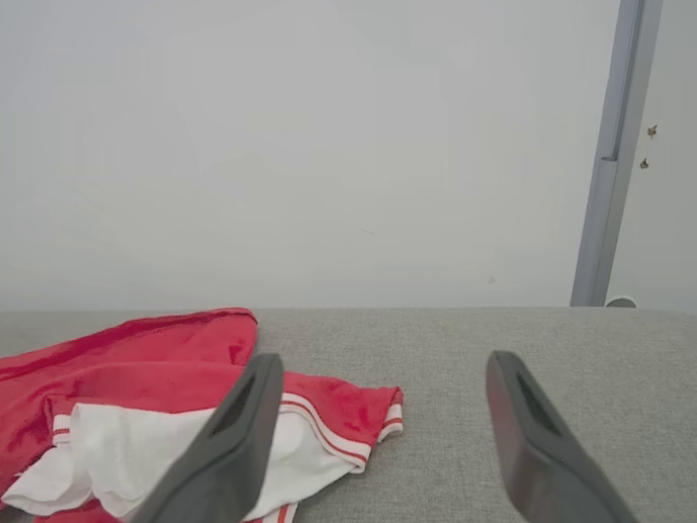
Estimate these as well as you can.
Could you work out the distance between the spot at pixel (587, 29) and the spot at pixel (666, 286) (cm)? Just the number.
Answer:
35.7
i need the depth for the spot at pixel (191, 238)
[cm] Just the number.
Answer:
57.1
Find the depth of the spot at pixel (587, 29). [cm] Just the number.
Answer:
47.0
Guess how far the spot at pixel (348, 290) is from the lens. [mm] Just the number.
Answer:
589
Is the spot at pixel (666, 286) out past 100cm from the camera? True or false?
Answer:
false
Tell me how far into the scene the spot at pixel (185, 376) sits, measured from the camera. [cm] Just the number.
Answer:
28.2
